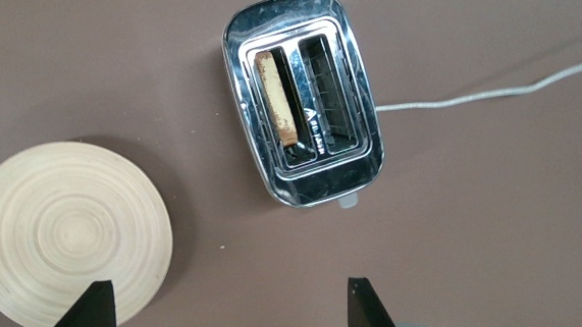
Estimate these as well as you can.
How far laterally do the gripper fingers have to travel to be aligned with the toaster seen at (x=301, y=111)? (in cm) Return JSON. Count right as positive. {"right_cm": 6.4}
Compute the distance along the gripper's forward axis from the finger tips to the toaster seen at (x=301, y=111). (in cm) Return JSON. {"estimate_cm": 31.1}
